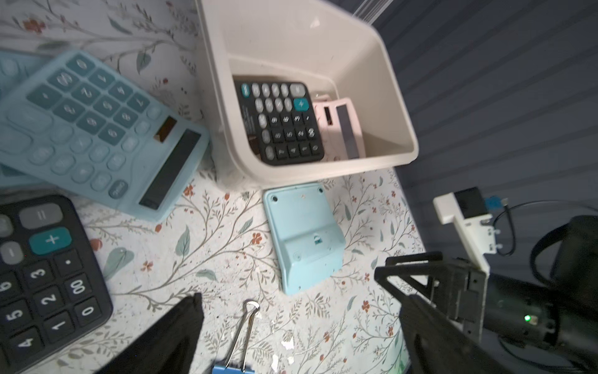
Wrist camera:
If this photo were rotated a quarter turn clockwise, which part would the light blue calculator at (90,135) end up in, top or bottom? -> top
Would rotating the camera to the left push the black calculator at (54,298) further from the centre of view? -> no
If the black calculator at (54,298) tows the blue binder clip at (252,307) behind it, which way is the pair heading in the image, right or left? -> left
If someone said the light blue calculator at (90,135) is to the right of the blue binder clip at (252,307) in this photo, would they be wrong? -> yes
